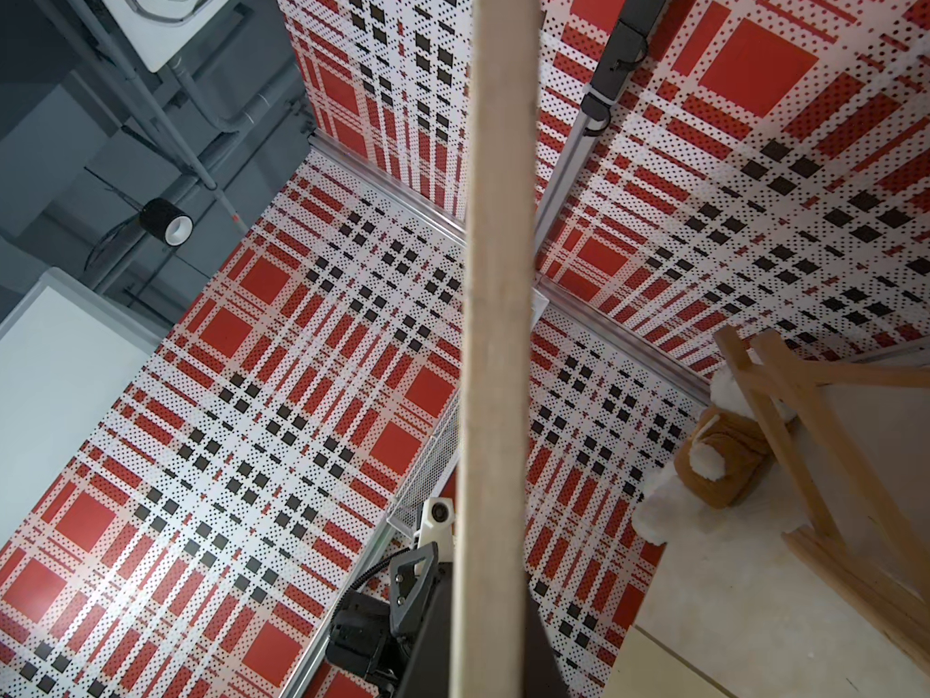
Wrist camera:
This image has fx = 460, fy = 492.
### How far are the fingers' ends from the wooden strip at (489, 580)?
Measured from the fingertips, the wooden strip at (489, 580) is 4 centimetres away.

